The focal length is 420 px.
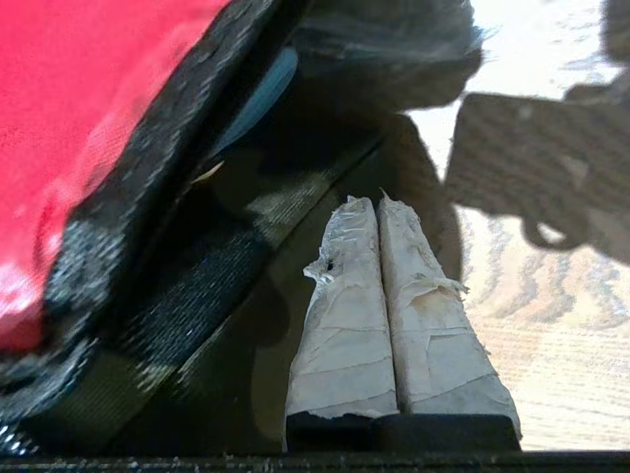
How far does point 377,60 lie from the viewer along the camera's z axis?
0.187 m

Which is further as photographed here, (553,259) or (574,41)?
(553,259)

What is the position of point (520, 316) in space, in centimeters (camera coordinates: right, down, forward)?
(10.9, 4.3, 21.7)

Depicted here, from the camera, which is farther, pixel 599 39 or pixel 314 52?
pixel 314 52

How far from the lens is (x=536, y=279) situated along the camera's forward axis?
0.665 ft

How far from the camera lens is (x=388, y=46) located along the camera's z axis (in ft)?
0.596

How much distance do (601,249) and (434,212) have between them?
7.6 centimetres

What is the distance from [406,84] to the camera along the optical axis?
0.186m

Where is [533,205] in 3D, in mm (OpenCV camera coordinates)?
(99, -14, 186)

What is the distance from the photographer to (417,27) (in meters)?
0.172

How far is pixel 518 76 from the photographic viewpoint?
0.164 meters

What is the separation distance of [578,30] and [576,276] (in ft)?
0.356

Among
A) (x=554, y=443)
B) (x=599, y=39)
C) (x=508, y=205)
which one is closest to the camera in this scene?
(x=599, y=39)

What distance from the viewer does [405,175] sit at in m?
0.208

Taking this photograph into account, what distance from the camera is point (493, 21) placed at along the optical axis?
0.158 metres

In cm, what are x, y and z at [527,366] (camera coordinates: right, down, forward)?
(12.1, 7.4, 23.2)

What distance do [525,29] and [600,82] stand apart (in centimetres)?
3.4

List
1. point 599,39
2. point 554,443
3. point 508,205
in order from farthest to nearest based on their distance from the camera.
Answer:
point 554,443, point 508,205, point 599,39

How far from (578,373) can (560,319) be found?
38mm

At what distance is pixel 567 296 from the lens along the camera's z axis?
0.200m

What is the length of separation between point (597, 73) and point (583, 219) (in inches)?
2.41

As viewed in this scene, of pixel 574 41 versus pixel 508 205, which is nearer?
pixel 574 41

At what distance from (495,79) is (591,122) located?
0.041 meters
